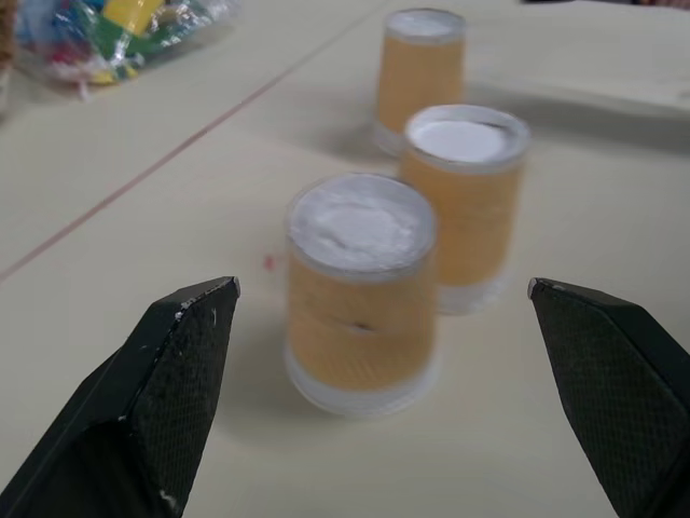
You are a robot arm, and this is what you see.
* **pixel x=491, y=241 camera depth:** 20.0 centimetres
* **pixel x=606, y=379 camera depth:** 7.3 centimetres
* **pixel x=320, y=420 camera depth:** 18.7 centimetres
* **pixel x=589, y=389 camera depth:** 7.8 centimetres
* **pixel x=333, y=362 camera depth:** 16.4 centimetres
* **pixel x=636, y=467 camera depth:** 6.5 centimetres
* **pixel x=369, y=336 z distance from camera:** 15.4 centimetres
